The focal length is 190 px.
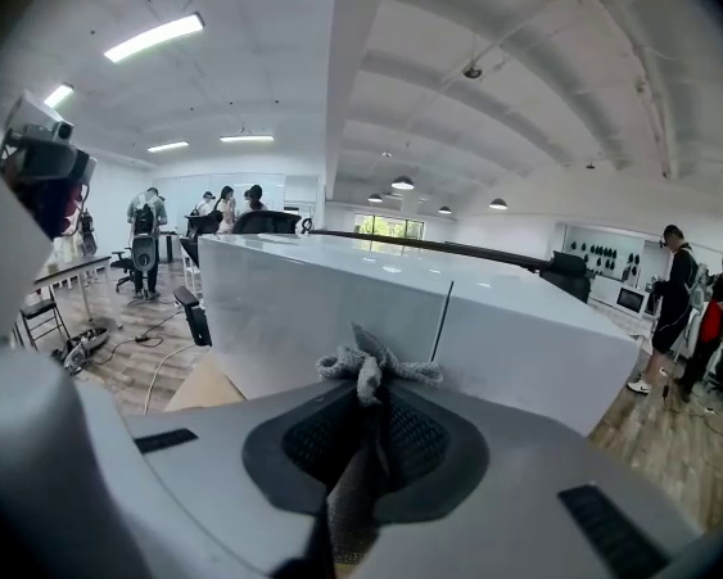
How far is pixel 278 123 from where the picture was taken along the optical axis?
3616mm

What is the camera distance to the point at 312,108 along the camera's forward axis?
10.339 feet

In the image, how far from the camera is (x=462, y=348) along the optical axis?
9.9 cm

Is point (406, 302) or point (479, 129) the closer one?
point (406, 302)

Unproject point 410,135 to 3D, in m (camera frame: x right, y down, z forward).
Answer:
(1.125, -3.706, 3.836)

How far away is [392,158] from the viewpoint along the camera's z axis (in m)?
4.964

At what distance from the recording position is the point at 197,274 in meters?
2.059

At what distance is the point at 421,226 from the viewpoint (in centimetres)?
624.9

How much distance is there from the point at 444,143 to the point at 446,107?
136.4 cm

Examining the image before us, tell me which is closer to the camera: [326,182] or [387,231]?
[326,182]

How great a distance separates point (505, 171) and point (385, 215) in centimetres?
399.7

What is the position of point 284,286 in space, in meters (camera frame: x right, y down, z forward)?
(-0.060, -0.002, 0.147)

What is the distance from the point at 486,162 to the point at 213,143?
7.448 meters

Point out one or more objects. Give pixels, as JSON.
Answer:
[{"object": "grey cloth", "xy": [374, 370]}]

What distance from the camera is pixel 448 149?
409.2cm

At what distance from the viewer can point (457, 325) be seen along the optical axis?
0.098 meters

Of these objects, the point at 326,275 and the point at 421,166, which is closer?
the point at 326,275

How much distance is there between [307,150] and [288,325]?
5.720m
